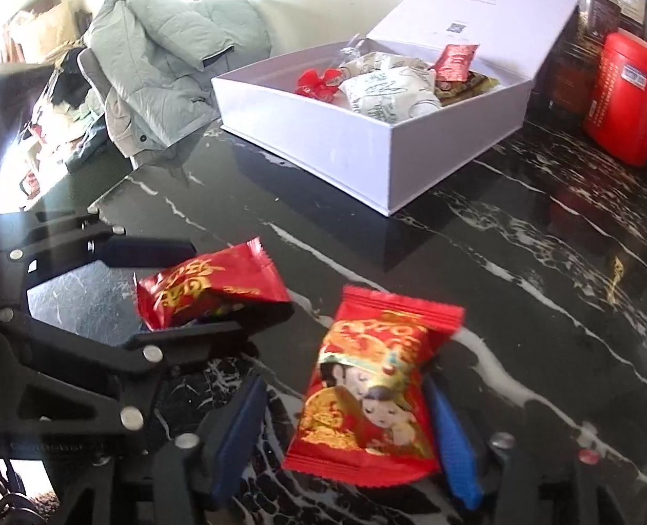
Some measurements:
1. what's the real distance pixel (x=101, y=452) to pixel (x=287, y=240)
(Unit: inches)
That's roughly 5.7 in.
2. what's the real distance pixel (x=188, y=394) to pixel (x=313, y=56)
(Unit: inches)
That's roughly 14.1 in.
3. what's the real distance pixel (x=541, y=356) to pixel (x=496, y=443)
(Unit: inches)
That's roughly 3.1 in.
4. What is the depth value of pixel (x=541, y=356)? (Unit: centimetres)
11.8 cm from the camera.
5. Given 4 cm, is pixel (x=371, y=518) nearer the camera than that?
No
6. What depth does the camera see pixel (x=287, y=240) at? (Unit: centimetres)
Pixel (x=287, y=240) sits about 18.3 cm away.
